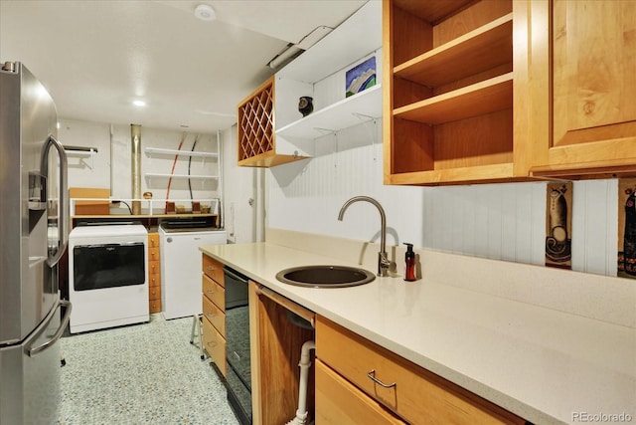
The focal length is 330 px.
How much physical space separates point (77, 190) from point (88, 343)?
1.85m

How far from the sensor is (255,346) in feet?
5.24

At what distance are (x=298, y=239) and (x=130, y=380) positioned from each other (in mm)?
1517

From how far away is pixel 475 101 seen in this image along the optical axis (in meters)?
1.09

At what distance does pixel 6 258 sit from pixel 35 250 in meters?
0.13

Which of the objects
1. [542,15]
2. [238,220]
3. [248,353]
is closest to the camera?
[542,15]

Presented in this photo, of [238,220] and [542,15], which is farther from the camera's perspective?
[238,220]

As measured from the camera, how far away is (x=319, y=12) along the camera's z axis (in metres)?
1.59

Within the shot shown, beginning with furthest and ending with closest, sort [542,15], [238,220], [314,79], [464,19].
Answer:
[238,220] → [314,79] → [464,19] → [542,15]

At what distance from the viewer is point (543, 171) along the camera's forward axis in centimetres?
83

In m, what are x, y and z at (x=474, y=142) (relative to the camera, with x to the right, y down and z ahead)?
(0.62, -0.27, 1.28)

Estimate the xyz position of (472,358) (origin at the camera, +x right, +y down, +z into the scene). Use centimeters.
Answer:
(34, 32, 72)

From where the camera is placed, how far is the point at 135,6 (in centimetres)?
170

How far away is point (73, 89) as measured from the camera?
113 inches

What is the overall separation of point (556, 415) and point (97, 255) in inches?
143

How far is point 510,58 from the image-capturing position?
113 cm

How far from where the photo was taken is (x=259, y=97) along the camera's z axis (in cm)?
239

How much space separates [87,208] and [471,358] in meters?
4.37

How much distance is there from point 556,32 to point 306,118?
1214 millimetres

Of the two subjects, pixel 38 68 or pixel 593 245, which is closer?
pixel 593 245

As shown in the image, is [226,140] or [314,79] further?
[226,140]

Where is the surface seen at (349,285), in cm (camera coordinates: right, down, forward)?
(13, 30, 134)

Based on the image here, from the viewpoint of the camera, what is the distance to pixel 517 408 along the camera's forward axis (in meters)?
0.57
